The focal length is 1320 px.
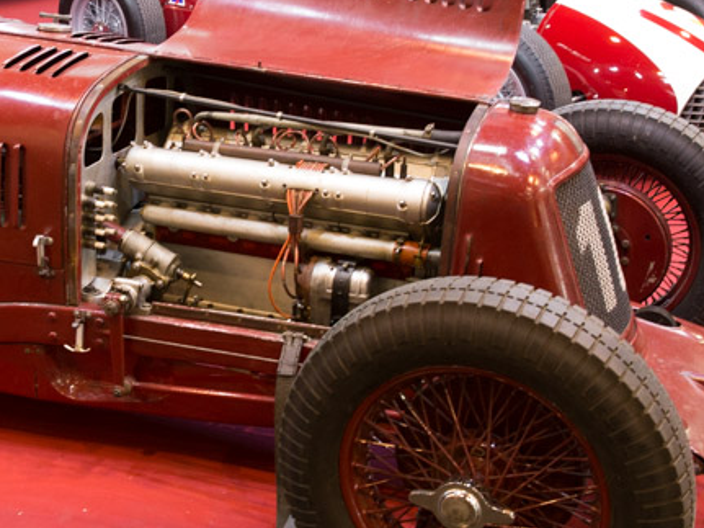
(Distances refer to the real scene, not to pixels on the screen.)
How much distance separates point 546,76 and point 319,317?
2.46 meters

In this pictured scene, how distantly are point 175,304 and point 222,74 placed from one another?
2.41ft

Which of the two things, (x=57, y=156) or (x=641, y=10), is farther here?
(x=641, y=10)

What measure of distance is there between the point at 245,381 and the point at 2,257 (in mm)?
781

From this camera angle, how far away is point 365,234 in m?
3.61

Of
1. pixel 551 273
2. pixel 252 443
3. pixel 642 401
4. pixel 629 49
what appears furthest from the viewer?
pixel 629 49

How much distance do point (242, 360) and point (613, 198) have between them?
1512mm

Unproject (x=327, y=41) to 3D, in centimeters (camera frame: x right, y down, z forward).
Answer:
(-7, -66, 396)

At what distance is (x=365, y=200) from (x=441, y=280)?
558 millimetres

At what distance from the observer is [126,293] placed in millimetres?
3608

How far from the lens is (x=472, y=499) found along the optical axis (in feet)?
9.87

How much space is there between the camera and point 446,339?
2.87 meters

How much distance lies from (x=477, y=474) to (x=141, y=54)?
1.65 metres

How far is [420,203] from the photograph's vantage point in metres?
3.45

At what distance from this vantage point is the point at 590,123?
455cm

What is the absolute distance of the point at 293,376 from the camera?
131 inches

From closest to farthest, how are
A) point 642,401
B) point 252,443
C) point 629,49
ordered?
point 642,401, point 252,443, point 629,49

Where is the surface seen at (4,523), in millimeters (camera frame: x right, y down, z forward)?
(-946, 710, 3530)

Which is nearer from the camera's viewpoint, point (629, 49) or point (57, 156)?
point (57, 156)

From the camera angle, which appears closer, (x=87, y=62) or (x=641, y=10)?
(x=87, y=62)

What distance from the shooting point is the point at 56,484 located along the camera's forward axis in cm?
374

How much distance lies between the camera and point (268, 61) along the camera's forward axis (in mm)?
3873

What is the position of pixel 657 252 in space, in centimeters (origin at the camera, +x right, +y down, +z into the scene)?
(102, -4, 463)
